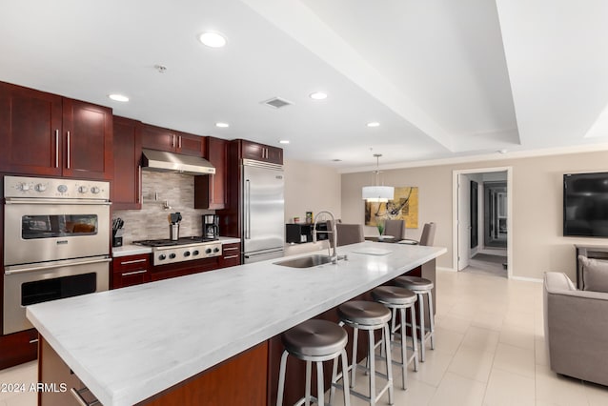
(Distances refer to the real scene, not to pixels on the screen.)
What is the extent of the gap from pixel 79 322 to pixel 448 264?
21.4ft

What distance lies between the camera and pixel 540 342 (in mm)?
2991

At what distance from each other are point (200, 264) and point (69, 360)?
119 inches

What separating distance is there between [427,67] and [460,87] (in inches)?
27.3

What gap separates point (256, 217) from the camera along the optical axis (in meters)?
4.59

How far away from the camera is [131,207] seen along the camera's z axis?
350 centimetres

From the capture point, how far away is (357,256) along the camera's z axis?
2.82 metres

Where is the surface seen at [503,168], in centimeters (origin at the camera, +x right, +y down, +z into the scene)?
(371, -65, 569)

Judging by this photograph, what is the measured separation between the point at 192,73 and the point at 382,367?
2.81 m

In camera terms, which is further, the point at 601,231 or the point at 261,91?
the point at 601,231

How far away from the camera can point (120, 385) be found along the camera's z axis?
0.78 m

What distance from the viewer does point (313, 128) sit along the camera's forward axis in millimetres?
3809

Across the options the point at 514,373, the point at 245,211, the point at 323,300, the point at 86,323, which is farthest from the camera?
the point at 245,211

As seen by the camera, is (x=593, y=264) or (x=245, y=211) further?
(x=245, y=211)

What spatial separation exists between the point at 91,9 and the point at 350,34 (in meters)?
1.60

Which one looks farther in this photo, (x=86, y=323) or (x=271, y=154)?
(x=271, y=154)

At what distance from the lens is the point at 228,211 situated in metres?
4.55

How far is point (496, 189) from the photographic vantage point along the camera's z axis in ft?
31.6

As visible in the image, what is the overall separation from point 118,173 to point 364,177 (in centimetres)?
558

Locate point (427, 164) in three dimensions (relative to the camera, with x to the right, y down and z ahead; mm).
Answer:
(2664, -834, 6608)

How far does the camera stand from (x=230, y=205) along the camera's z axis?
4512 millimetres

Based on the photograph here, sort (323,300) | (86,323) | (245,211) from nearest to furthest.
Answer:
(86,323), (323,300), (245,211)

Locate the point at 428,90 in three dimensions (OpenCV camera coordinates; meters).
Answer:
(1.32, -1.20, 3.26)
